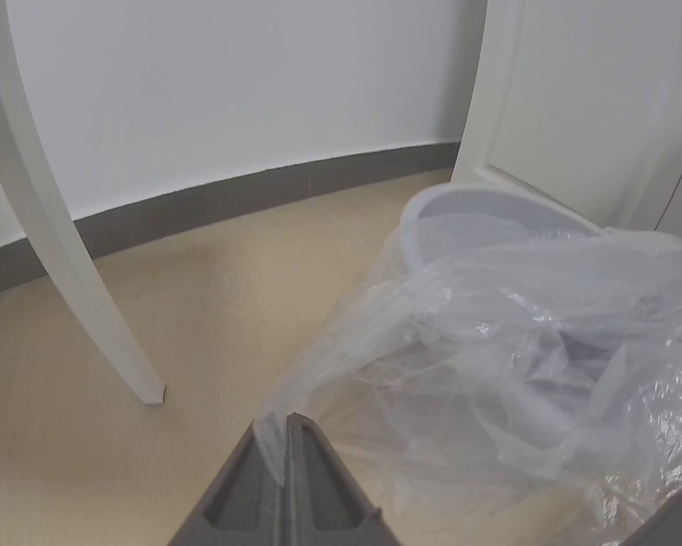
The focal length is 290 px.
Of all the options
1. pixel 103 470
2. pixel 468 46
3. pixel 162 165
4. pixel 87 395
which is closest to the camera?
pixel 103 470

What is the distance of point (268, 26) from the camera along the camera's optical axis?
0.402 m

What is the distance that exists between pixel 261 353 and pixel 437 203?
10.83 inches

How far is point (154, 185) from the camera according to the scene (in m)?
0.451

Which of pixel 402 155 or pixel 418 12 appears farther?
pixel 402 155

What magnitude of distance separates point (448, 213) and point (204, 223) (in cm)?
50.4

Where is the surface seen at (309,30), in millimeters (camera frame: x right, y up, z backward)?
(-38, 456, -448)

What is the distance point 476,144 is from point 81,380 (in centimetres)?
78.1

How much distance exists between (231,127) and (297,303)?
0.351 meters

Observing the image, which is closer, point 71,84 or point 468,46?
point 71,84

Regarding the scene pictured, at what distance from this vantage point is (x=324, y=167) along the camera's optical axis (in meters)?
0.669

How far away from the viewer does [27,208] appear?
10.9 cm

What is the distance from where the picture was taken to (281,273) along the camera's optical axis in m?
0.482

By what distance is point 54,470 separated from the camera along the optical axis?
0.181 meters

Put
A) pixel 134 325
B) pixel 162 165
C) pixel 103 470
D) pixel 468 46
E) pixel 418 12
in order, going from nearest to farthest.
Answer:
1. pixel 103 470
2. pixel 134 325
3. pixel 162 165
4. pixel 418 12
5. pixel 468 46

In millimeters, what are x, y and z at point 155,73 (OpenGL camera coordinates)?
(-280, 323, -342)

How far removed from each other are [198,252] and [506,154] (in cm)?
61.0

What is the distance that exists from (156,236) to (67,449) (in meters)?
0.422

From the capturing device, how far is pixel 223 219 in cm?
58.4

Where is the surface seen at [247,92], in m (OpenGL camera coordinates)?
(-0.158, 0.333, -0.459)

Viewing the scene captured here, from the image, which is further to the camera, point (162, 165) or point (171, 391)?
point (162, 165)

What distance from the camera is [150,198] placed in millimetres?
458

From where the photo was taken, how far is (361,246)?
564mm
